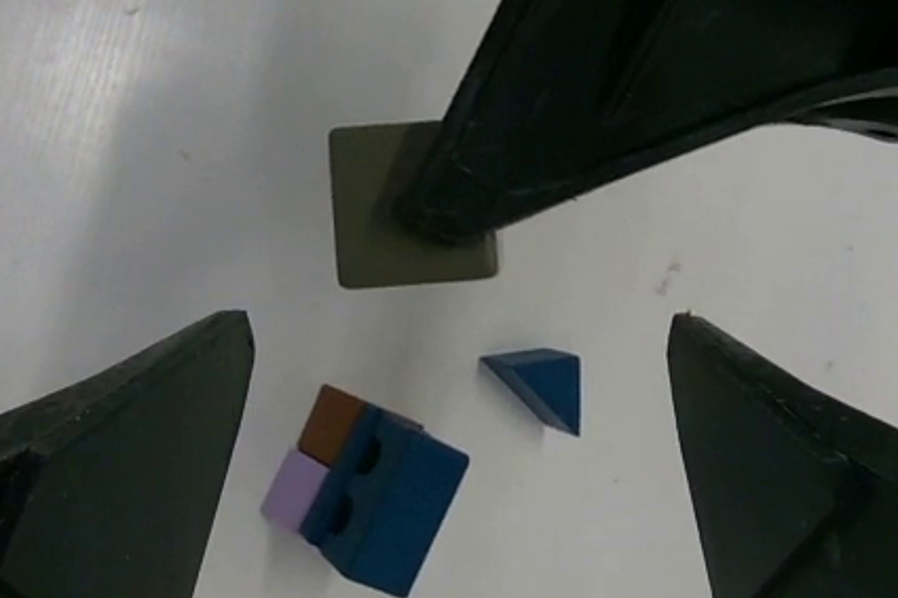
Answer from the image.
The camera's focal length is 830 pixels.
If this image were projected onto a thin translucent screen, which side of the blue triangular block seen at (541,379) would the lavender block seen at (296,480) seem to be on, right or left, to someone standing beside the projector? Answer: Left
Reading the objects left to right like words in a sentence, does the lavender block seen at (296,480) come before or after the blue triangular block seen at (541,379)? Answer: Before
